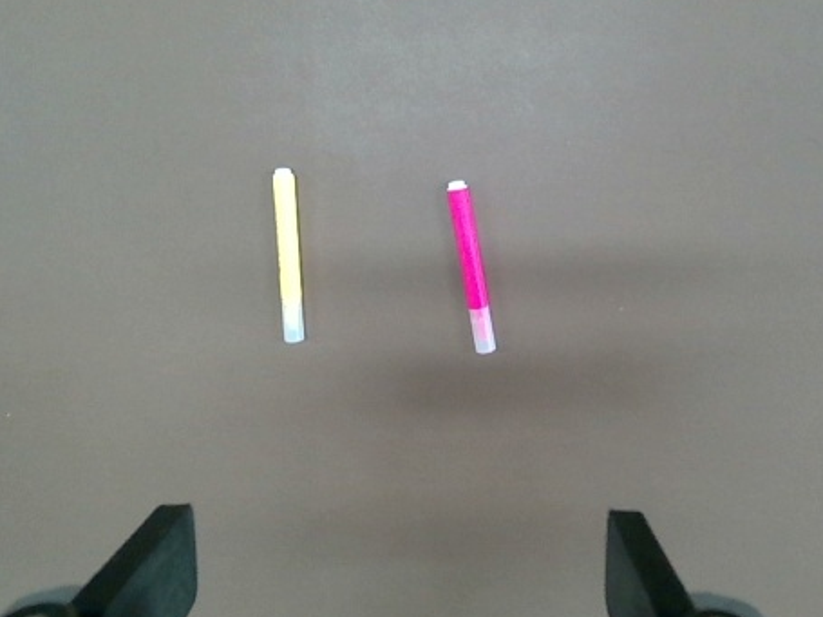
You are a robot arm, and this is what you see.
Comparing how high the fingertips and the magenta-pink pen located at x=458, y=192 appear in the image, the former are lower.
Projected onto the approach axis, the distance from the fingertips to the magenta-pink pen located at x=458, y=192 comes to 0.369 m.
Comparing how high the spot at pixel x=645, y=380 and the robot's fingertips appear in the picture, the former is higher.
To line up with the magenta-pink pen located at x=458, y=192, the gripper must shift right.
